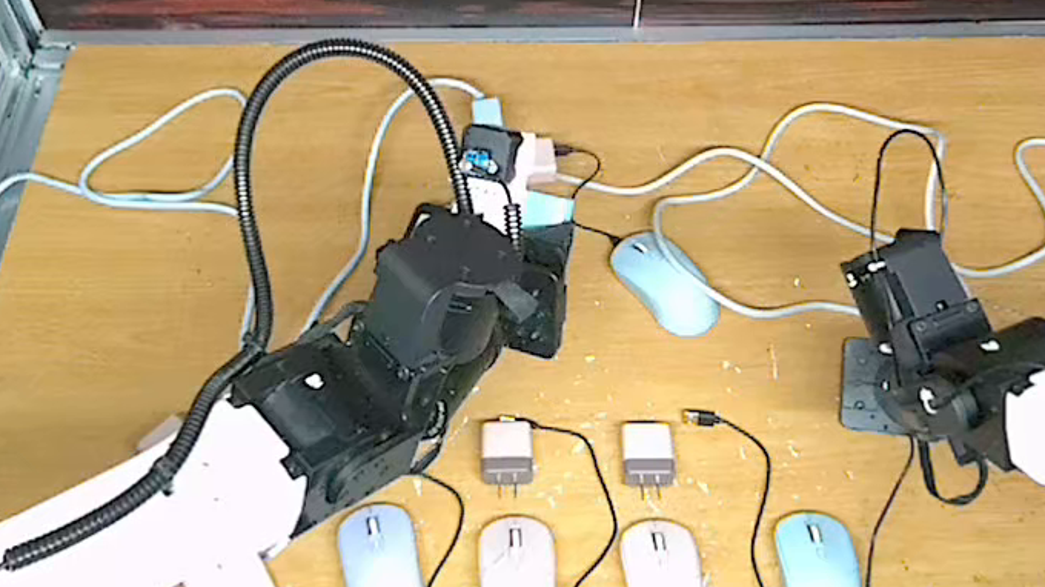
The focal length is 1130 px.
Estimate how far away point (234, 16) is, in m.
1.258
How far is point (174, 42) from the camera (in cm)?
124.5
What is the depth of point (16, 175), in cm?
111.7
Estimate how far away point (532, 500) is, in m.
0.904
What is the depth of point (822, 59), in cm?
122.0
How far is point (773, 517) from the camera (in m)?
0.886
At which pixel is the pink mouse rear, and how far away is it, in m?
(663, 578), 0.843 m
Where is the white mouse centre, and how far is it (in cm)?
(380, 544), 84.8 cm
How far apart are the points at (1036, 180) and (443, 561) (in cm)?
67.0
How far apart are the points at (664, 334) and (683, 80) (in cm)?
31.4
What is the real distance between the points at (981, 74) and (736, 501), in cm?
56.2
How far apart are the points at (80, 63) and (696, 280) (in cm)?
70.0
